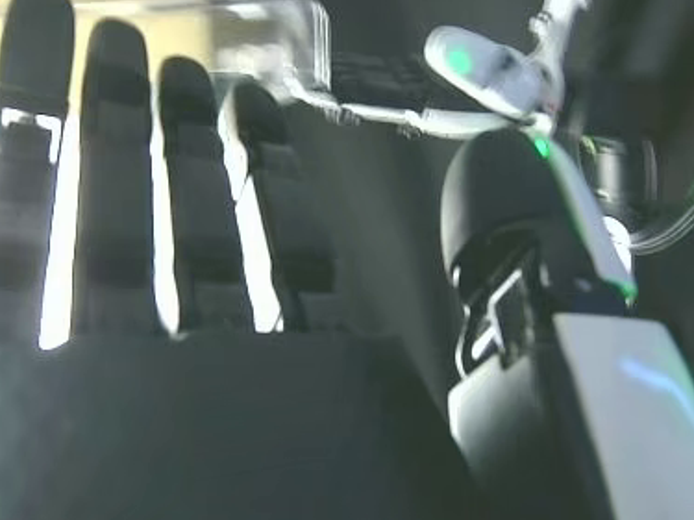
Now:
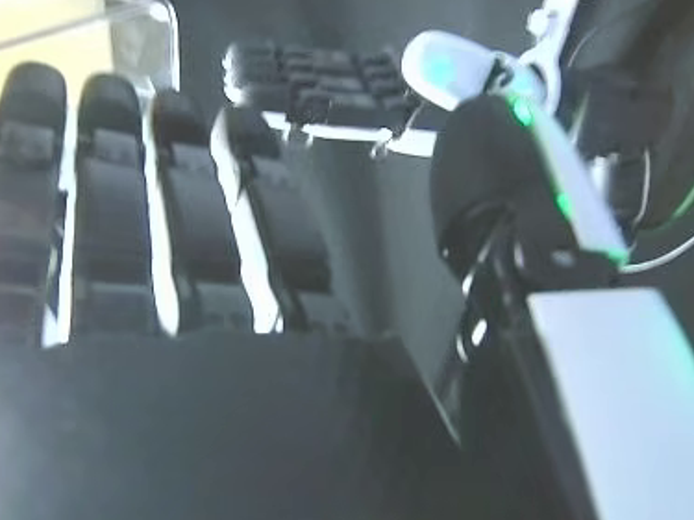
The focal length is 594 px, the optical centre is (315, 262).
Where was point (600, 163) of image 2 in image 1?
[605, 151]
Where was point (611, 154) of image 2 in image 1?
[614, 142]
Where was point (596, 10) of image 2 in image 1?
[632, 41]
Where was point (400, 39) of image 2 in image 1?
hidden
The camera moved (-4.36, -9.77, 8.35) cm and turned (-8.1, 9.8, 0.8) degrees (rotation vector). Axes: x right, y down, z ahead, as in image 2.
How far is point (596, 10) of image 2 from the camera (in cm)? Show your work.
In image 1: (632, 41)
Lens distortion: too large to triangulate
Depth: about 60.5 cm
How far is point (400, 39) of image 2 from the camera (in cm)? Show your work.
In image 1: hidden, so can't triangulate
Depth: about 68.2 cm
